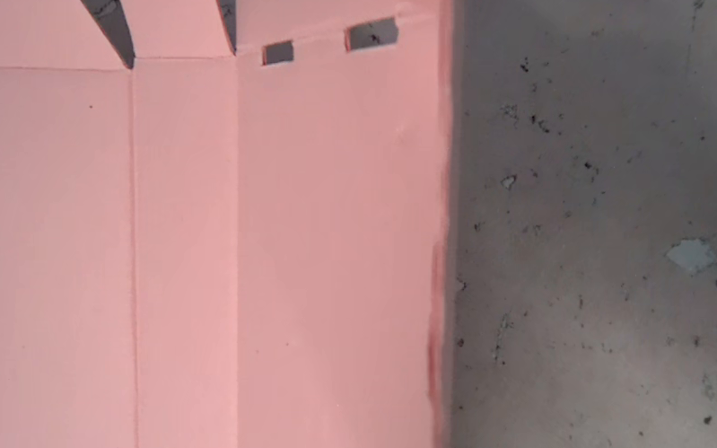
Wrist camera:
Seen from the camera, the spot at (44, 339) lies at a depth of 8.7 inches.
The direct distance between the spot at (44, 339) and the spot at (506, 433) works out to 6.2 inches.
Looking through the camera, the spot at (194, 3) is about 7.8 inches away.
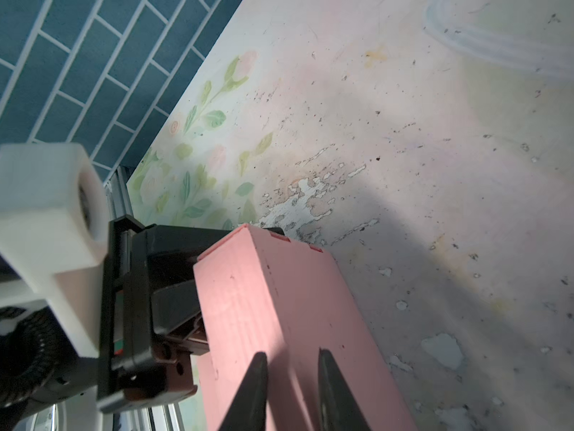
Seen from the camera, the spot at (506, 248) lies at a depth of 5.6 inches.
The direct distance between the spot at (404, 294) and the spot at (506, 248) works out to 2.5 inches.
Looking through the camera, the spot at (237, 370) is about 4.0 inches away.
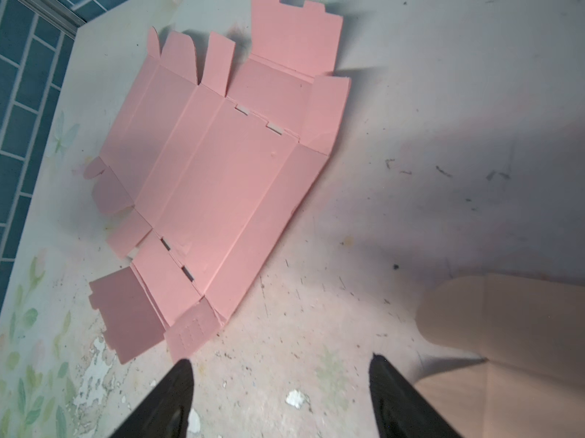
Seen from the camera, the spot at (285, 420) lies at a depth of 6.4 inches.
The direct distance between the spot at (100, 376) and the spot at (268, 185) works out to 10.9 inches.
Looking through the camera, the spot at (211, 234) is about 8.9 inches away.
